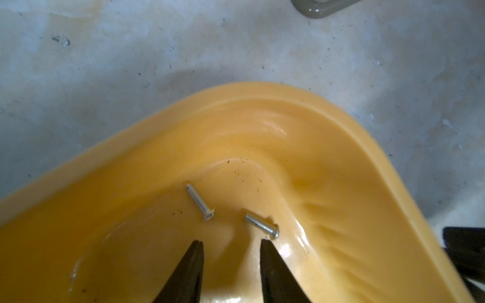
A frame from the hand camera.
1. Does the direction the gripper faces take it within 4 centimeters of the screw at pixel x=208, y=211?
yes
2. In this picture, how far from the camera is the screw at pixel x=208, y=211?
10.3 centimeters
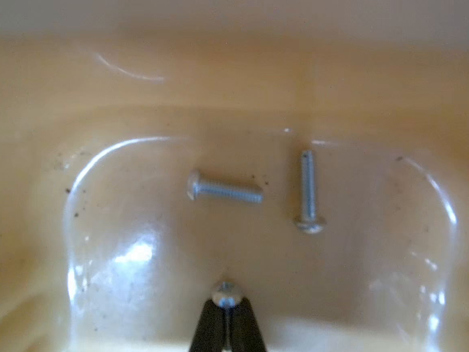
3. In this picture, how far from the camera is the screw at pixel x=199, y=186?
8.9 centimeters
